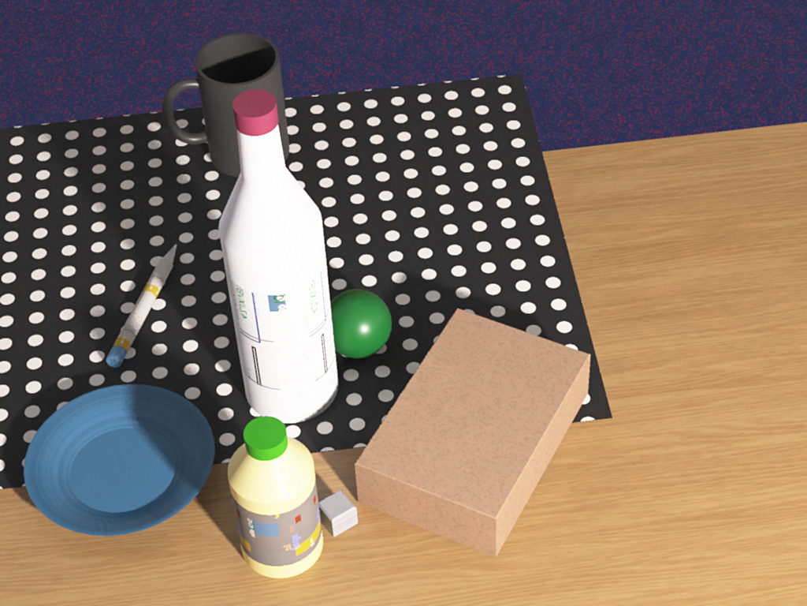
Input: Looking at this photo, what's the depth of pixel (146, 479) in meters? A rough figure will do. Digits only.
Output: 1.3
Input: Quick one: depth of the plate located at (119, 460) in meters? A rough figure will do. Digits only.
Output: 1.3
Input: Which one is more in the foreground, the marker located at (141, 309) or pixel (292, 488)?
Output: pixel (292, 488)
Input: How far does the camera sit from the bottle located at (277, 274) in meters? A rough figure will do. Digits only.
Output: 1.2
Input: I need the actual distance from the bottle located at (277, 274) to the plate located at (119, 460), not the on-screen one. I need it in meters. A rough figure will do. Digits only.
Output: 0.2
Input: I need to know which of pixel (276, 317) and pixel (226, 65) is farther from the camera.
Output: pixel (226, 65)
